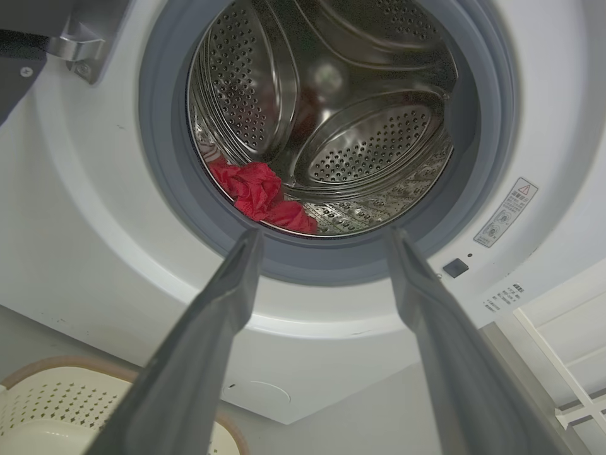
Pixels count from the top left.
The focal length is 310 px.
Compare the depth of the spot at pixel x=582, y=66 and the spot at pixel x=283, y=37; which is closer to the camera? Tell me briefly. The spot at pixel x=582, y=66 is closest.
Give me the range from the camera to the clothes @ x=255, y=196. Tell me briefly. 428 millimeters, roughly.
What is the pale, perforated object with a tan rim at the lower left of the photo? A plastic basket
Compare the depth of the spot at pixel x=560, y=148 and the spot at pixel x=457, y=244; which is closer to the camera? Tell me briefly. Should be the spot at pixel x=560, y=148.
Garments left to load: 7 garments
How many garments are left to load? There are 7 garments left to load.
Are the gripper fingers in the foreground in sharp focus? No, the gripper fingers appear blurred.
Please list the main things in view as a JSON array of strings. ["washing machine", "metal drum", "red cloth", "basket", "gripper fingers", "label"]
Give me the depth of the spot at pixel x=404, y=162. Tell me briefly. It's about 694 millimeters away.
